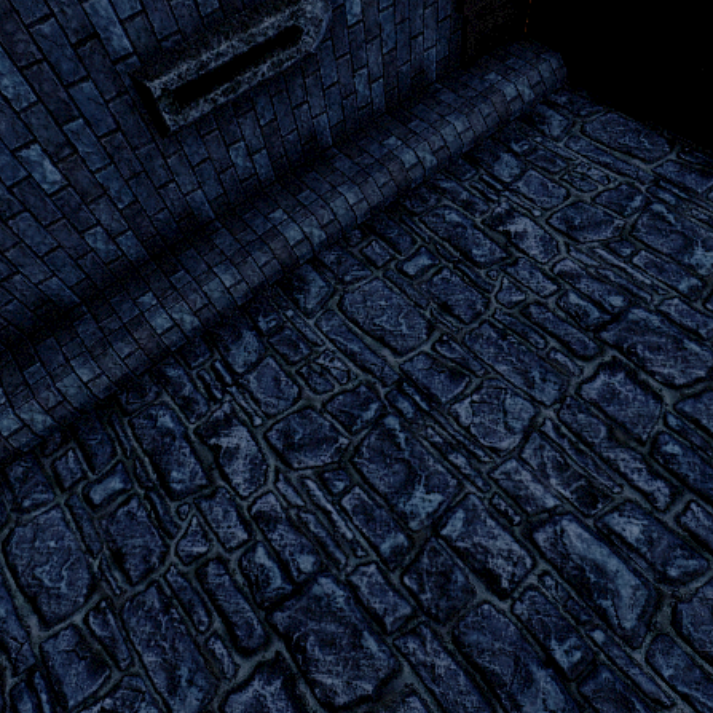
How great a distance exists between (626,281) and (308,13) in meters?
3.61

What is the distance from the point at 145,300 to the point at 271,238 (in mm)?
1320

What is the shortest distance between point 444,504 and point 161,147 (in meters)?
3.72

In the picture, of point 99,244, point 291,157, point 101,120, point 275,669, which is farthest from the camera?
point 291,157

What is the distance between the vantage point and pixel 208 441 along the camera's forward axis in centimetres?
435

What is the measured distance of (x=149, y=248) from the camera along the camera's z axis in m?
4.88

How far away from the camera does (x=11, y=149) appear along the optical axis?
11.9ft

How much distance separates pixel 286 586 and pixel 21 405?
8.96ft

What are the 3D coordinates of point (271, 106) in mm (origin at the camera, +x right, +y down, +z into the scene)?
(-782, -2322, 4706)

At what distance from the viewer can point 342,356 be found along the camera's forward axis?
4.60 m

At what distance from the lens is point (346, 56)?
4.87 metres

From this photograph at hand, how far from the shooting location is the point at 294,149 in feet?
17.0

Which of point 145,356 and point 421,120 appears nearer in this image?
point 145,356

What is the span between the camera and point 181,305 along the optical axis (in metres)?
4.70

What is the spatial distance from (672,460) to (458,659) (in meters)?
2.13

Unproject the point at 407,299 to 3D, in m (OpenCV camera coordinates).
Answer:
(0.48, -0.55, 4.83)

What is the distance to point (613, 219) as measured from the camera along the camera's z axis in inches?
197

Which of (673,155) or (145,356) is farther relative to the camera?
(673,155)

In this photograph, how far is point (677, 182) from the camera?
5.14 m

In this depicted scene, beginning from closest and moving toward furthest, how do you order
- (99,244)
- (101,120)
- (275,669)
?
(275,669), (101,120), (99,244)

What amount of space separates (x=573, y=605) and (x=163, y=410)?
3.56 metres

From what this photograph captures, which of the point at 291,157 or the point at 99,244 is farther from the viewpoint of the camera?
the point at 291,157

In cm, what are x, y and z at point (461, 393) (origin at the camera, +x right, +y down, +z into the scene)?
(88, 31, 429)
